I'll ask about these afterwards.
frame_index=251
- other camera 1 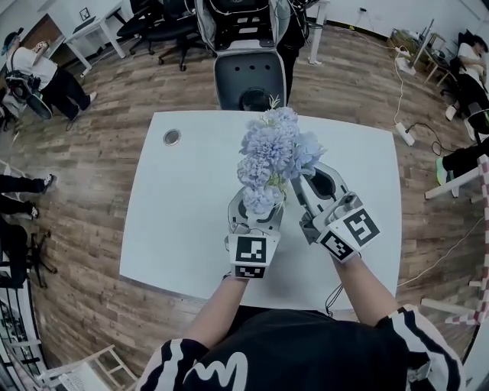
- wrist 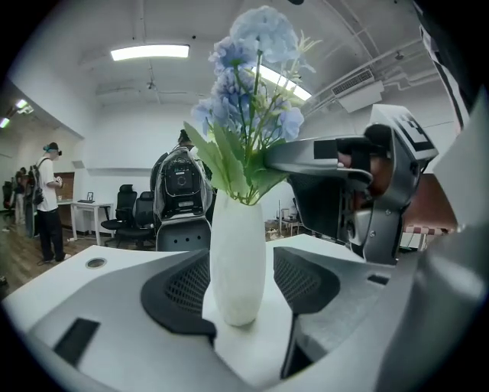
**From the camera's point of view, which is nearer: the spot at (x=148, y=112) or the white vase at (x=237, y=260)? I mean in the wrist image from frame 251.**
The white vase at (x=237, y=260)

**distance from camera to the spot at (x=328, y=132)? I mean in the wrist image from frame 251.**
About 238.8 cm

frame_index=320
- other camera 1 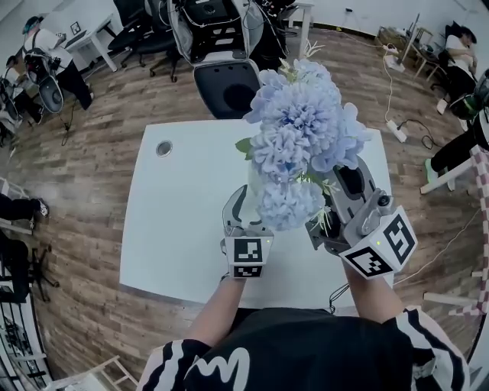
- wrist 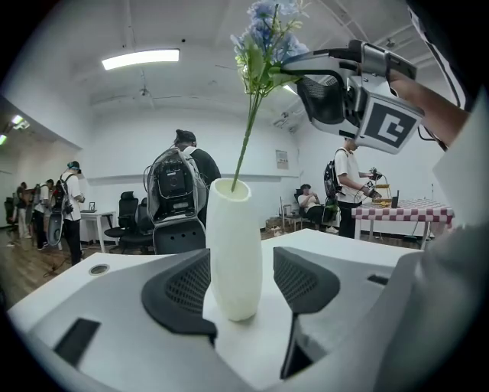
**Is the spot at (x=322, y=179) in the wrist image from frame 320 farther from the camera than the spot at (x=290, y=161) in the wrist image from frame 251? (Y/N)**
Y

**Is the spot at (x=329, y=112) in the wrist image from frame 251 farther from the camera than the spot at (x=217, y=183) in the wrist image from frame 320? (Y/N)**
Y

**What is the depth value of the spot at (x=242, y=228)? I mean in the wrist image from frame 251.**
About 12.1 cm

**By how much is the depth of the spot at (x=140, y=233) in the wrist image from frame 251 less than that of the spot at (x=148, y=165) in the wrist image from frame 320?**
59.0 cm

